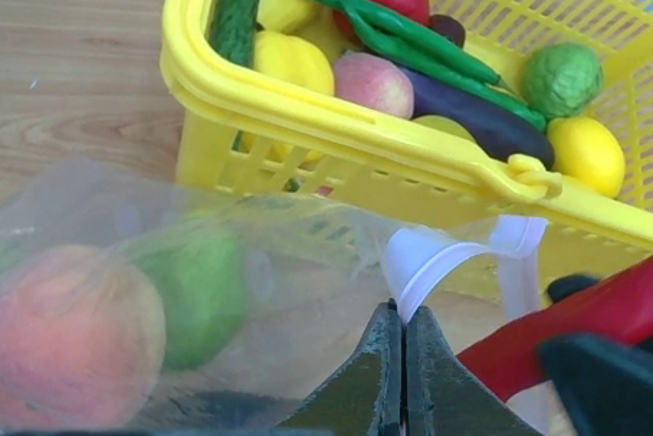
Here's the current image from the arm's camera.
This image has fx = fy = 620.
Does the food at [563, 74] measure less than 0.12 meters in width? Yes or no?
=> Yes.
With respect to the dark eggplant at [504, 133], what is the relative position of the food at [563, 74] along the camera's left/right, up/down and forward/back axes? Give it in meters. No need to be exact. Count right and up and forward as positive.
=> [0.06, 0.06, 0.04]
